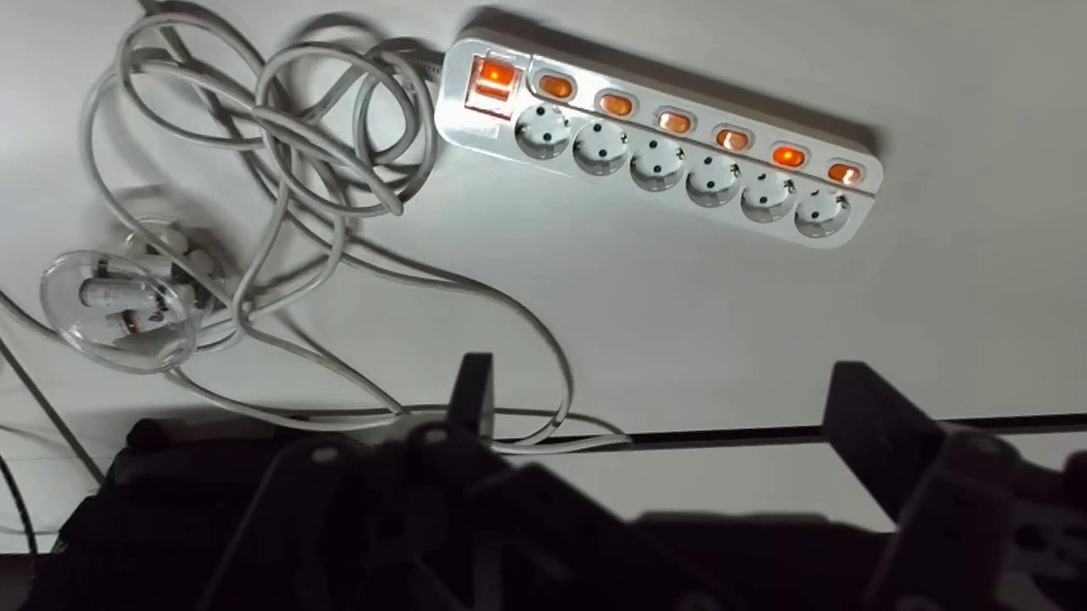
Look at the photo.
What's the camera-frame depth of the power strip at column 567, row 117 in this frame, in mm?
428 mm.

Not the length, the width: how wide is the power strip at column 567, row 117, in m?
0.078 m.

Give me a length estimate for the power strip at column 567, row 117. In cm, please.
31.5 cm.

